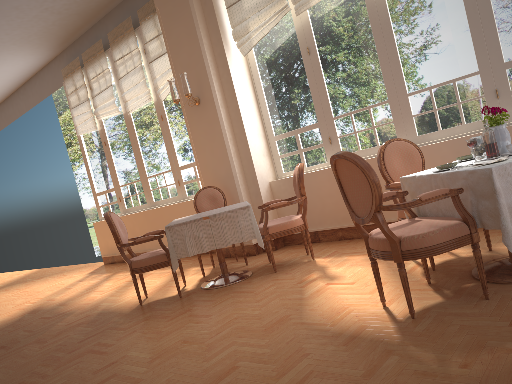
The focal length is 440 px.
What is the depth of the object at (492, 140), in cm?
248.6
